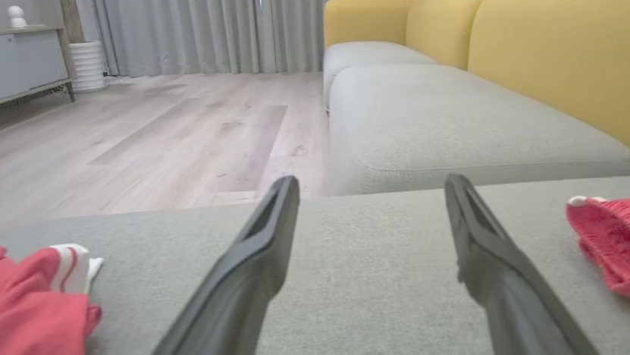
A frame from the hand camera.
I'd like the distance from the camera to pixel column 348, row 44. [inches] 93.8
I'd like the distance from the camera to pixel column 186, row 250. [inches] 13.9
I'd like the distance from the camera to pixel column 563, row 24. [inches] 34.3
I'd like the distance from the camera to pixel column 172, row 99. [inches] 103.3
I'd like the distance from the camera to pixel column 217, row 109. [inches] 92.5
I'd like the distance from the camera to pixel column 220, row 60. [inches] 142.1
